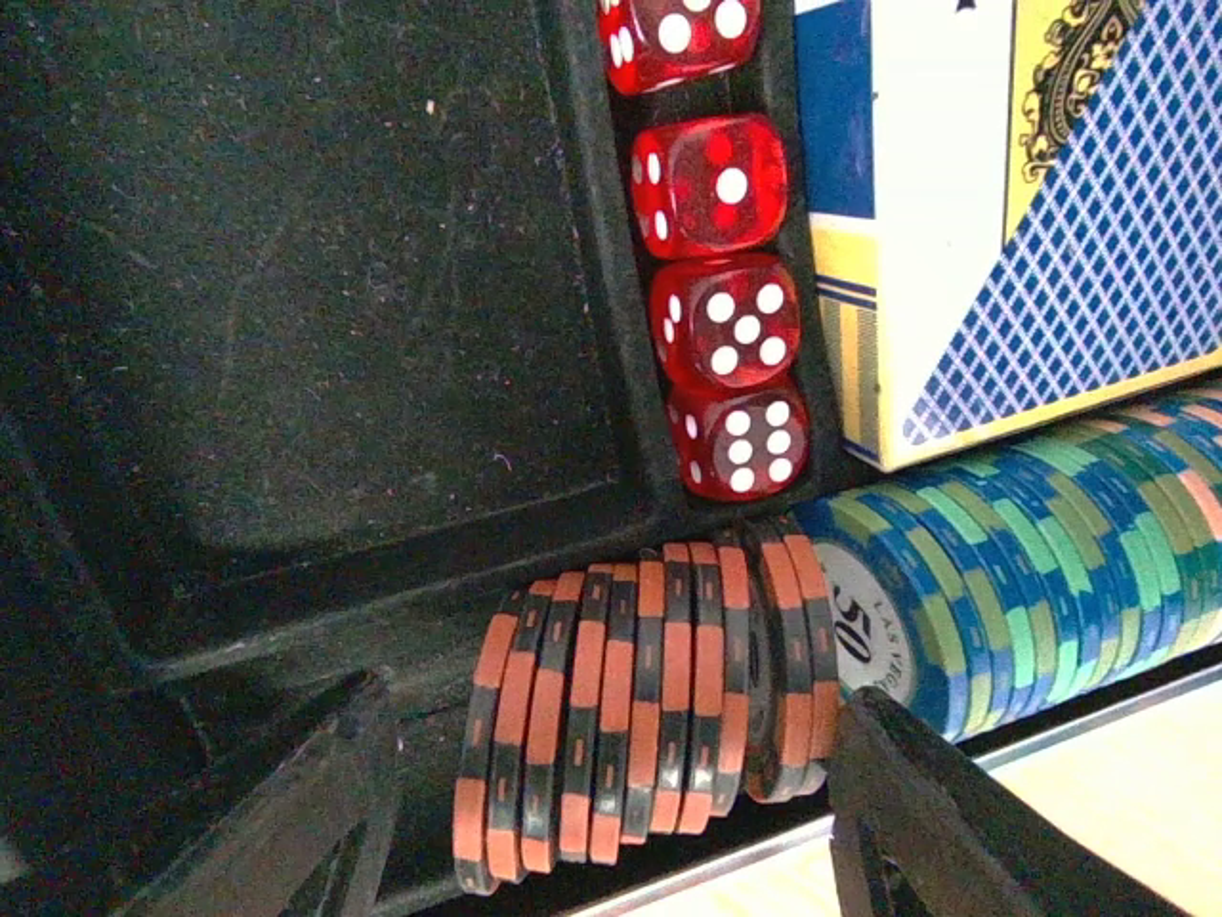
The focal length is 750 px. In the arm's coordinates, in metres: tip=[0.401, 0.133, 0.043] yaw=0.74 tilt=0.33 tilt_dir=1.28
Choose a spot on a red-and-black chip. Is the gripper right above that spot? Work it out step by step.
Red-and-black chip: at (621, 619)
Going straight down, the gripper lands at: (621, 709)
Gap right in the picture ≈ 0.001 m
Gap up in the picture ≈ 0.013 m
Picture right, in the arm's axes = (cos(yaw), sin(yaw)) = (cos(0.74), sin(0.74)) = (0.738, 0.674)
Picture up, in the arm's axes = (-sin(yaw), cos(yaw)) = (-0.674, 0.738)
Move = gap right · picture right + gap up · picture up = 0.001 · (0.738, 0.674) + 0.013 · (-0.674, 0.738) = (-0.008, 0.010) m
Target = tip + move = (0.401, 0.133) + (-0.008, 0.010) = (0.393, 0.143) m
Length of the move = √((-0.008)² + 0.010²) = 0.013 m
Lined up (within 0.02 m)? 0.013 < 0.02, so yes
